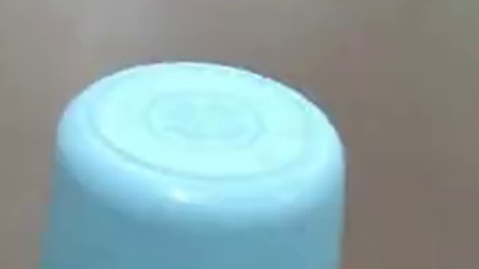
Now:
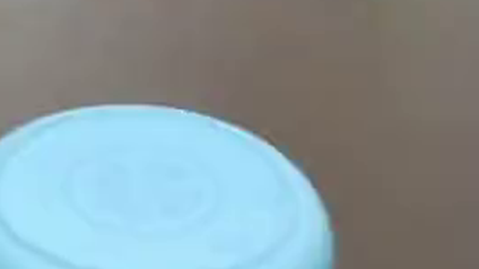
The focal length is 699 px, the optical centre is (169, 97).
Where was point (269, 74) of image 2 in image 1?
[312, 32]
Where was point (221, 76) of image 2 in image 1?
[266, 30]
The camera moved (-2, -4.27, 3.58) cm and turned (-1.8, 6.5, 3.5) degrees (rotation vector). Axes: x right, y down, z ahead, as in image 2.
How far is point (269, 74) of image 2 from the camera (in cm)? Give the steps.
In image 1: (312, 32)
Lens distortion: small
With the camera's turn undone = (312, 32) rotated by (1.8, -6.5, -3.5) degrees = (226, 5)
Disparity in y = 5 − 74 = -69 px
Pixels from centre = 5 − 97 = -92 px
Depth = (focal length × move down − pixels from centre × move ahead) / disparity = (699 × (-4.27) − (-92) × 3.58) / (-69) = (-2984.73 − (-329.36)) / (-69) = -2655.37 / (-69) = 38.5 cm
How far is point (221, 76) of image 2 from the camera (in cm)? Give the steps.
In image 1: (266, 30)
Lens distortion: small
With the camera's turn undone = (266, 30) rotated by (1.8, -6.5, -3.5) degrees = (181, 5)
Disparity in y = 5 − 76 = -71 px
Pixels from centre = 5 − 97 = -92 px
Depth = (focal length × move down − pixels from centre × move ahead) / disparity = (699 × (-4.27) − (-92) × 3.58) / (-71) = (-2984.73 − (-329.36)) / (-71) = -2655.37 / (-71) = 37.4 cm
